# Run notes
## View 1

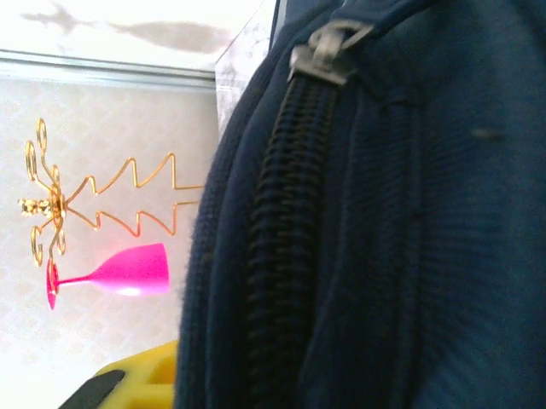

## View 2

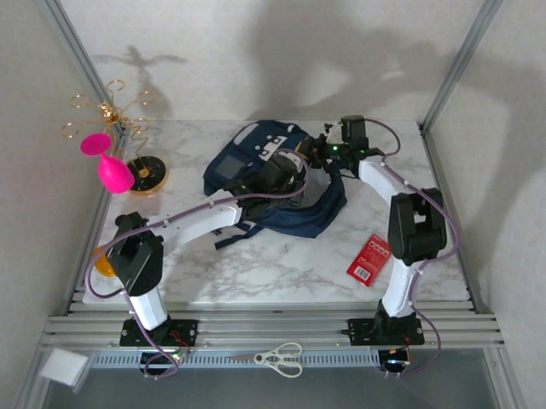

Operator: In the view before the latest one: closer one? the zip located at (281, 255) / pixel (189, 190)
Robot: the zip located at (281, 255)
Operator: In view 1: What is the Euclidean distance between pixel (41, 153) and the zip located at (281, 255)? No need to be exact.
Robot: around 28 inches
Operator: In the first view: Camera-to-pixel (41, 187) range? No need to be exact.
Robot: around 25 inches
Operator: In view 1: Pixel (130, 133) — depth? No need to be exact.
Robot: around 28 inches
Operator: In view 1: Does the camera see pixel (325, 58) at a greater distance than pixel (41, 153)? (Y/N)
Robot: N
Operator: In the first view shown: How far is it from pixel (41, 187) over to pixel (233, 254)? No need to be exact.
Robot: around 28 inches
